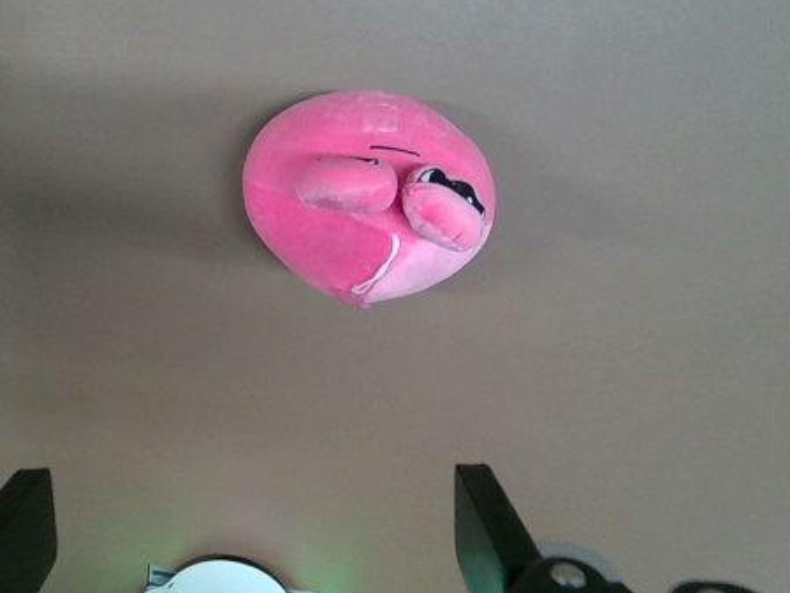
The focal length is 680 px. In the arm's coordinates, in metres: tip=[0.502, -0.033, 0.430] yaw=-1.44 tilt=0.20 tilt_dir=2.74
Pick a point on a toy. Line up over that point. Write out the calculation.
Toy: at (365, 194)
Where the gripper would land: (320, 211)
Gap right in the image ~ 0.026 m
Gap up in the image ~ 0.014 m
Image right, in the arm's axes = (cos(yaw), sin(yaw)) = (cos(-1.44), sin(-1.44)) = (0.130, -0.991)
Image up, in the arm's axes = (-sin(yaw), cos(yaw)) = (0.991, 0.130)
Move = gap right * image right + gap up * image up = 0.026 * (0.130, -0.991) + 0.014 * (0.991, 0.130) = (0.017, -0.024) m
Target = tip + move = (0.502, -0.033) + (0.017, -0.024) = (0.519, -0.057) m
Distance to move = sqrt(0.017**2 + (-0.024)**2) = 0.029 m
Already lined up (within 0.02 m)? 0.029 >= 0.02, so no
